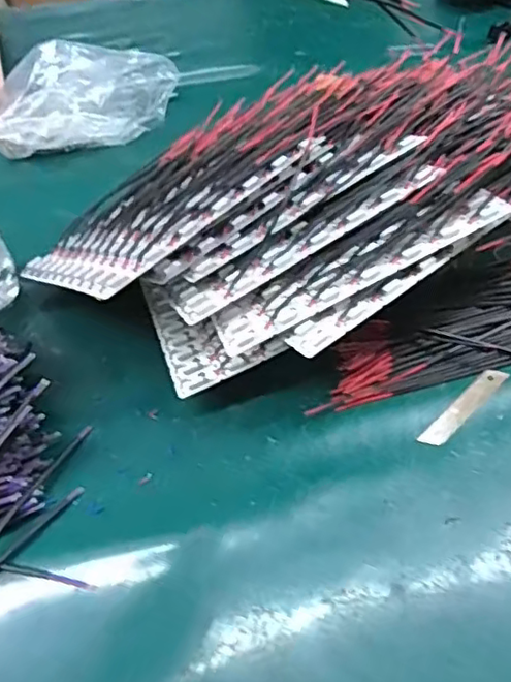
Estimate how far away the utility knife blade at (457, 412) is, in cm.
51.6
